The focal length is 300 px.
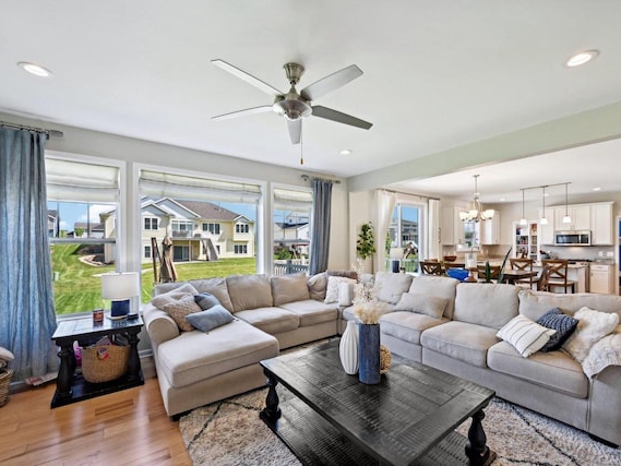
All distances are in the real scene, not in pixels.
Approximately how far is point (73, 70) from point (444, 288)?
4051 millimetres

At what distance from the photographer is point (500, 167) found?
478 centimetres

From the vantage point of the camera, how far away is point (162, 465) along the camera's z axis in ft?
6.29

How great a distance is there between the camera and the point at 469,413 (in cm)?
161

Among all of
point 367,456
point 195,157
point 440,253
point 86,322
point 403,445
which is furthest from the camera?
point 440,253

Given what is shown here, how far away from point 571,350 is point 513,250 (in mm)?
7326

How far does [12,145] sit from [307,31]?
3.08 meters

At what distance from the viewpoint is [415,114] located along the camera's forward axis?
2876 millimetres

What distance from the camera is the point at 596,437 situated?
1.98 meters

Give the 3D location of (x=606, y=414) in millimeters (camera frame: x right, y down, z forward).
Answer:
(1959, 1199, 1927)

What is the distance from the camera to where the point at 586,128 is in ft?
8.90

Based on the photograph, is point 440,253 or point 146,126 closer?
point 146,126

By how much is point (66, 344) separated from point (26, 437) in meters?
0.69

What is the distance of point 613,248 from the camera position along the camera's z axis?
6.88m

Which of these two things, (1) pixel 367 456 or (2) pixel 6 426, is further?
(2) pixel 6 426

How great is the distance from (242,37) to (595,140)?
10.4ft

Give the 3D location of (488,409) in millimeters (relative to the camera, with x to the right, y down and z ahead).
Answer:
(1444, 1431, 2386)

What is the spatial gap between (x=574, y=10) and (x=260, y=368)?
10.7ft

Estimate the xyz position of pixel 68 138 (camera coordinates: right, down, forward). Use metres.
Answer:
(-2.61, -1.03, 3.32)

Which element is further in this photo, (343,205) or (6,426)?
(343,205)

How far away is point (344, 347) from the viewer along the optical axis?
2066mm

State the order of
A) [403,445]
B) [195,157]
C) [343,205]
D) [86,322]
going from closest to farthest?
[403,445], [86,322], [195,157], [343,205]

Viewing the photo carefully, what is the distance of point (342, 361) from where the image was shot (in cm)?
210
